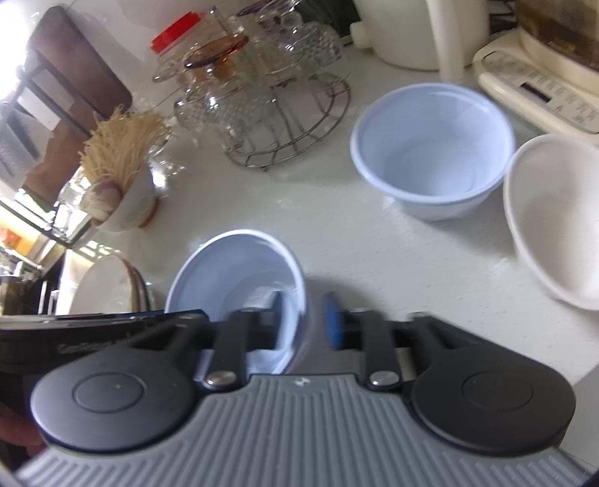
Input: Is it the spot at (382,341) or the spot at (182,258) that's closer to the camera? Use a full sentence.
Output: In the comparison between the spot at (382,341) and the spot at (182,258), the closer to the camera is the spot at (382,341).
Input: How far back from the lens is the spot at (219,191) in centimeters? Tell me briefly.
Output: The spot at (219,191) is at a depth of 30.2 cm.
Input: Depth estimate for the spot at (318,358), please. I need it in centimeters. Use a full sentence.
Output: The distance between the lens and the spot at (318,358) is 17.6 cm.
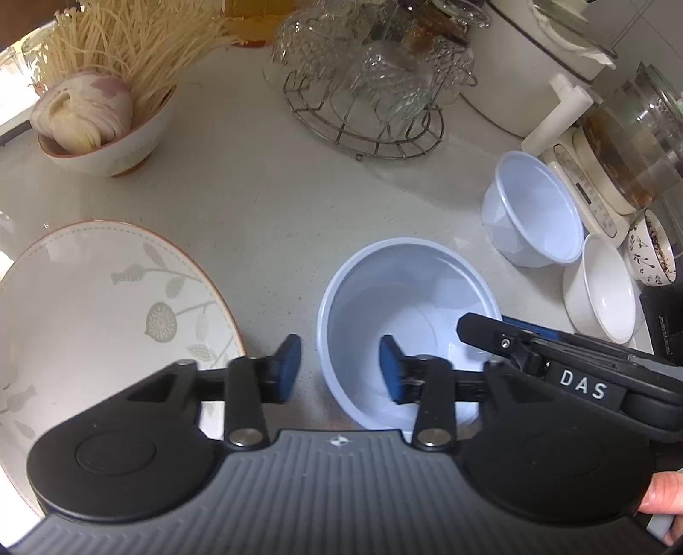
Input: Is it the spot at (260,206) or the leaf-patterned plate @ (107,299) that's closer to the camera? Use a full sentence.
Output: In the comparison between the spot at (260,206) and the leaf-patterned plate @ (107,299), the closer to the camera is the leaf-patterned plate @ (107,299).
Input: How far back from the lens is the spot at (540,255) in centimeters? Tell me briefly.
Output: The spot at (540,255) is at a depth of 22.7 cm.
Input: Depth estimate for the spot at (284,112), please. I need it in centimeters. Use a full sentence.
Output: The distance between the lens and the spot at (284,112) is 26.7 cm.
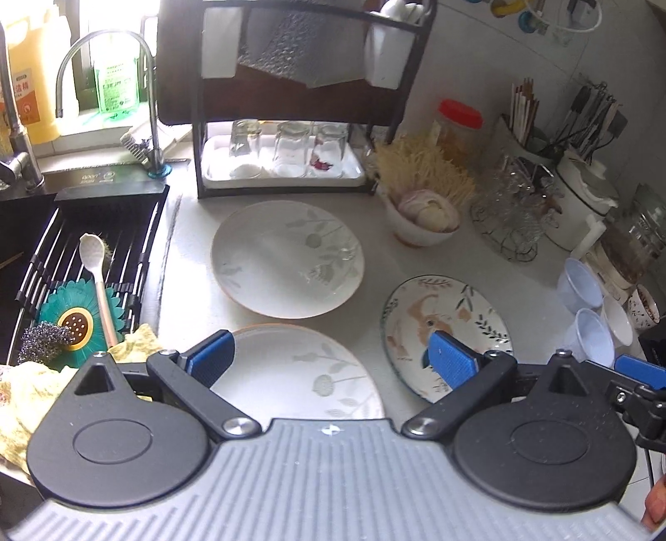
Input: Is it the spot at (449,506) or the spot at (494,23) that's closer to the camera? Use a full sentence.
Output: In the comparison between the spot at (449,506) and the spot at (494,23), the closer to the camera is the spot at (449,506).
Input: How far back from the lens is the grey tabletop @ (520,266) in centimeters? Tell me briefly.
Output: The grey tabletop @ (520,266) is at a depth of 50.6 cm.
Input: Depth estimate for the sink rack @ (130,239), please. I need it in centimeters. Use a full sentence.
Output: The distance between the lens and the sink rack @ (130,239) is 45.9 cm.
